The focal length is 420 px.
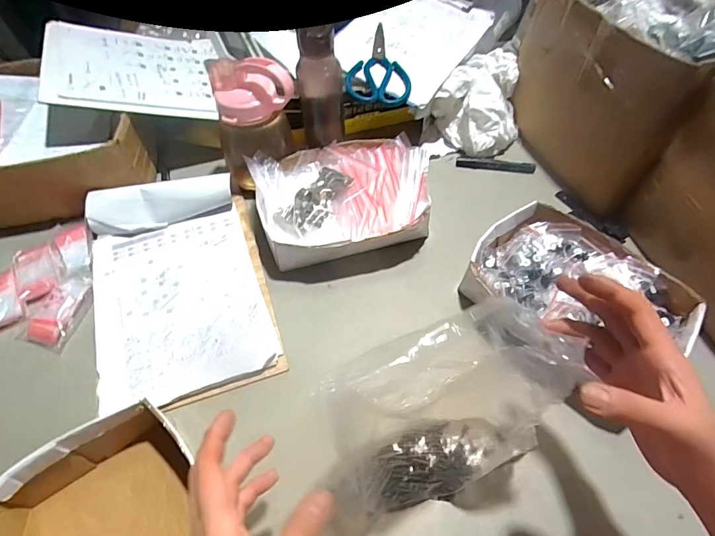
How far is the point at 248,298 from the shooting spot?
21.90 inches

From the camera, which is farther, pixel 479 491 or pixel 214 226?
pixel 214 226

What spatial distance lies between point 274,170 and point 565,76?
1.506 ft

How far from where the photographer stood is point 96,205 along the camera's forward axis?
1.942 feet

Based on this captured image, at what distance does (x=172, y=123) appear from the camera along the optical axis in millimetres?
710

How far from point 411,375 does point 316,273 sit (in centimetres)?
23.3

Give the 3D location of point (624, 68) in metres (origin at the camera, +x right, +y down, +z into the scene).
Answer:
(0.339, -0.253, 0.530)

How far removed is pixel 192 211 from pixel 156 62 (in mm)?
284

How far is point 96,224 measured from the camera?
596 millimetres

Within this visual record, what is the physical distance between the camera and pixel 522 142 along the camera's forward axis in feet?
2.493

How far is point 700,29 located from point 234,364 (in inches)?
30.13

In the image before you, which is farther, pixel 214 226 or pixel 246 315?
pixel 214 226

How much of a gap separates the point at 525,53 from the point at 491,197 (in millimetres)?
258

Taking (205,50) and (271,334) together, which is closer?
(271,334)

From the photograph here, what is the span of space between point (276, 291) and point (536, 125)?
1.711ft

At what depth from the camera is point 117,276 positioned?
56.5 centimetres

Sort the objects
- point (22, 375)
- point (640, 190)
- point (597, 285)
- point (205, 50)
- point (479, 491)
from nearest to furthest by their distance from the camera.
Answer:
point (597, 285), point (479, 491), point (22, 375), point (640, 190), point (205, 50)

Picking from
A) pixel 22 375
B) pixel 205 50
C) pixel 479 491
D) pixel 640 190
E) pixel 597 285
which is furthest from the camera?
pixel 205 50

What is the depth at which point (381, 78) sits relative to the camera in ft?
2.229

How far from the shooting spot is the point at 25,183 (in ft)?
1.883

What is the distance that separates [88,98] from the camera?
59.0 cm

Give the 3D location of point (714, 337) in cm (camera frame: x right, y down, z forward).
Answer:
(47.2, 9.2, 55.1)

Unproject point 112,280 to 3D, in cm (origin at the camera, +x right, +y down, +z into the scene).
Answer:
(-33.1, 1.6, 56.1)
